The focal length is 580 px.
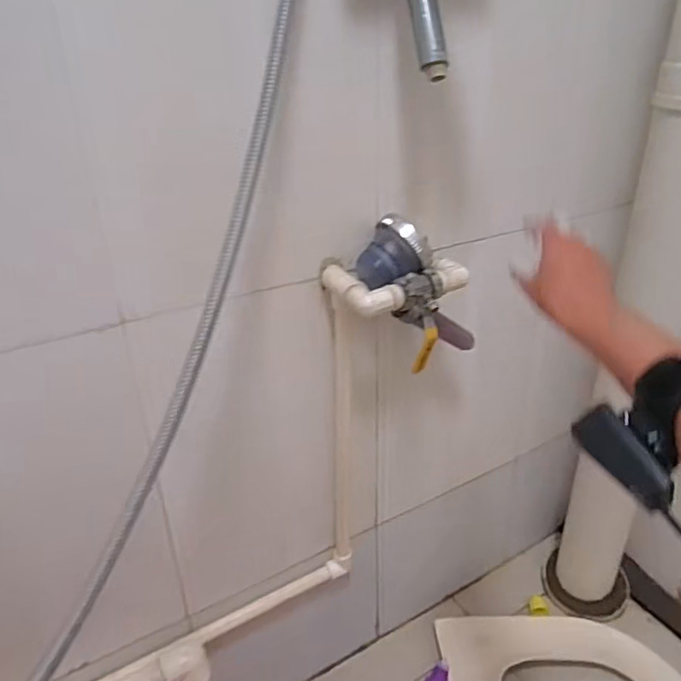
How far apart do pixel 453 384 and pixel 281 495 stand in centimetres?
31.5

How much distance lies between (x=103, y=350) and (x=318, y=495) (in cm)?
41.7

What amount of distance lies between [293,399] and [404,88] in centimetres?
41.1

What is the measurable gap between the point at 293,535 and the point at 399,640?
35.2 centimetres

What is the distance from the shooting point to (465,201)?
2.449 feet

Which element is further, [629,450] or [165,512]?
[165,512]

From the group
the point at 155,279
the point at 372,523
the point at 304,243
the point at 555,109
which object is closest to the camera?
the point at 155,279

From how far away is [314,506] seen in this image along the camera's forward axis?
35.28 inches

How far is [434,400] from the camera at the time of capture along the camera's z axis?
0.919 m

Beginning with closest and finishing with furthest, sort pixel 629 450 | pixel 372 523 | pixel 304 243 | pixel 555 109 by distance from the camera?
pixel 629 450 → pixel 304 243 → pixel 555 109 → pixel 372 523

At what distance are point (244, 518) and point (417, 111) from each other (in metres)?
0.581

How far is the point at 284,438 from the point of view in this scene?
2.667 feet

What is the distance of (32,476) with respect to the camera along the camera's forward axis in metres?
0.624

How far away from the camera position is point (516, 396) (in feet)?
3.305

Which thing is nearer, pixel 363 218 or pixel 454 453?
pixel 363 218

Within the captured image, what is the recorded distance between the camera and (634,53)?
75.9 centimetres

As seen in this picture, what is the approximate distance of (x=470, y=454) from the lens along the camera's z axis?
1030 mm

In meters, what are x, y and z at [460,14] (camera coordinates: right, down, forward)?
(0.137, -0.371, 0.642)

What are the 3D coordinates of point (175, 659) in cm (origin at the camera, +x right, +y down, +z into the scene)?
(-20.8, 40.6, 78.0)

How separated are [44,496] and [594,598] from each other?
3.205ft

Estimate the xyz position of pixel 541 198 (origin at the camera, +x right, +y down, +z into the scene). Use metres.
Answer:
(0.285, -0.200, 0.799)

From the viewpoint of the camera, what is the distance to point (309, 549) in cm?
90.4
